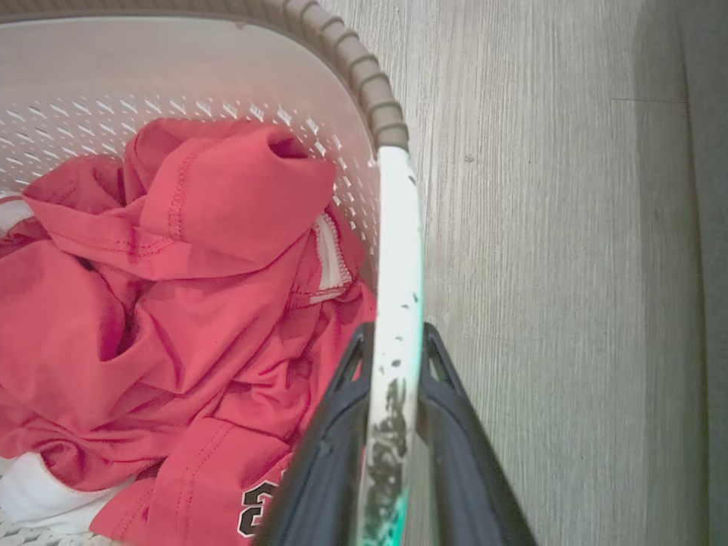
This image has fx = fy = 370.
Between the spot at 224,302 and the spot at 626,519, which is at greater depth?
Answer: the spot at 626,519
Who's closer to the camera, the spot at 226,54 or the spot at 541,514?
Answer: the spot at 226,54
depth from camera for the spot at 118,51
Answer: approx. 143 millimetres
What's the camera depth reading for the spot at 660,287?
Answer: approx. 229 millimetres
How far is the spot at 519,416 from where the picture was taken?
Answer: approx. 228 millimetres
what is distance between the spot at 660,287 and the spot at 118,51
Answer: approx. 311 millimetres
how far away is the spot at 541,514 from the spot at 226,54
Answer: approx. 285 millimetres
